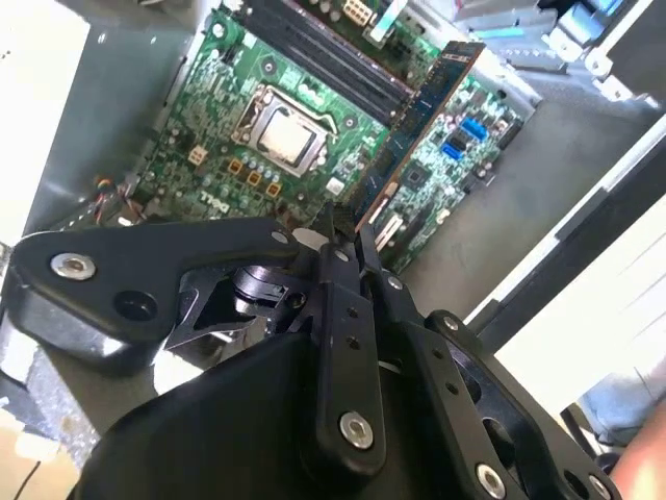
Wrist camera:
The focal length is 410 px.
Question: Depth reading at the memory stick at [421, 117]? Use cm.
Answer: ~14.7 centimeters

Question: Depth reading at the spot at pixel [48, 294]? Use cm.
Answer: ~6.3 centimeters

Question: Depth reading at the spot at pixel [604, 231]? Use cm.
Answer: ~20.5 centimeters

Question: Depth reading at the spot at pixel [66, 22]? Use cm.
Answer: ~17.7 centimeters

Question: Depth reading at the spot at pixel [267, 290]? Use cm.
Answer: ~11.1 centimeters

Question: Depth reading at the spot at pixel [153, 202]? Use cm.
Answer: ~34.8 centimeters

Question: depth of the spot at pixel [67, 258]
Use cm.
Answer: ~7.0 centimeters

